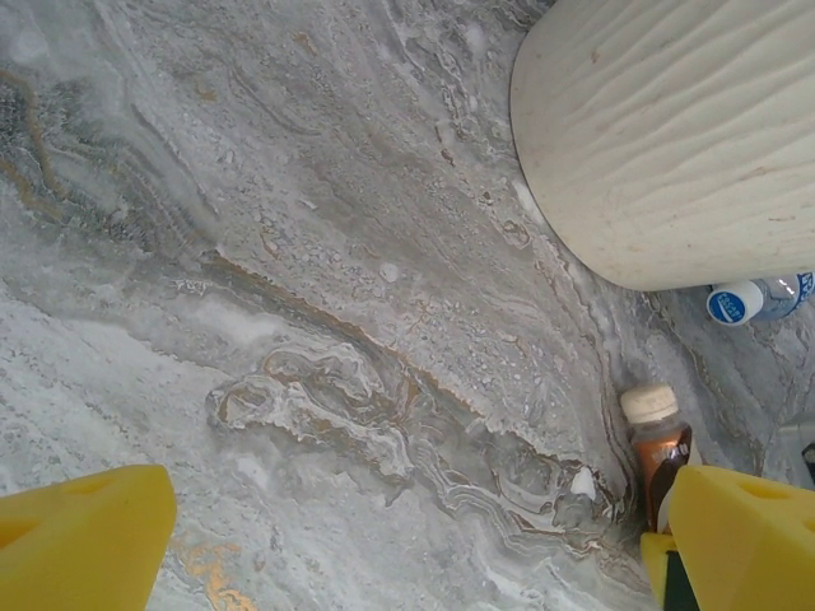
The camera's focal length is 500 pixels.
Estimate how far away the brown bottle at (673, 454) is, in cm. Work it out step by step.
Real size: about 3.5 cm
Edge pixels: (640, 462), (696, 450)
Apparent size = sqrt((696 - 640)^2 + (462 - 450)^2) = 57 px
Depth = focal length * real size / apparent size = 500 * 3.5 / 57 = 30.7 cm
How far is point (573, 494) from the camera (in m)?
0.301
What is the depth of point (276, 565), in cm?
21.4
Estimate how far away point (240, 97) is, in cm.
23.7
